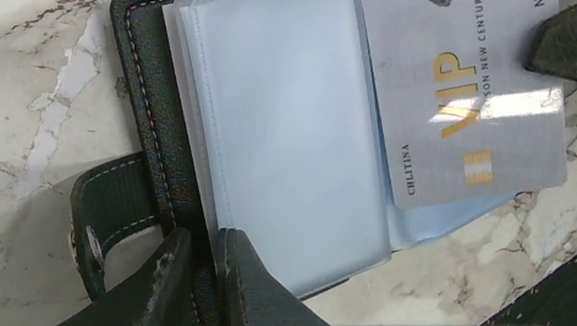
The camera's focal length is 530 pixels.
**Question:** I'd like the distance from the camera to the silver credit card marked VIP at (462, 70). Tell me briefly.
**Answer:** Its depth is about 16.7 cm.

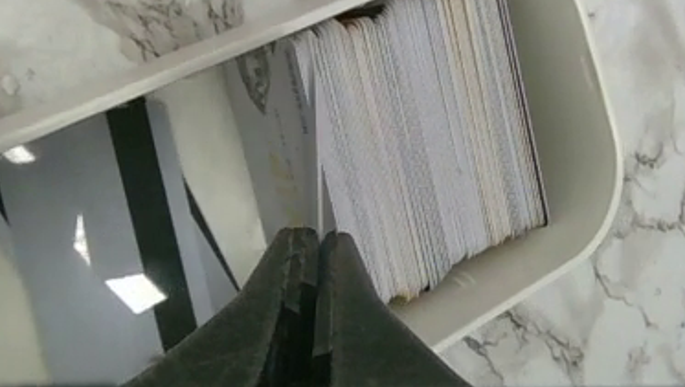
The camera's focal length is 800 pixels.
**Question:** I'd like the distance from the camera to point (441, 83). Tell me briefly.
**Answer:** Its depth is about 25.3 cm.

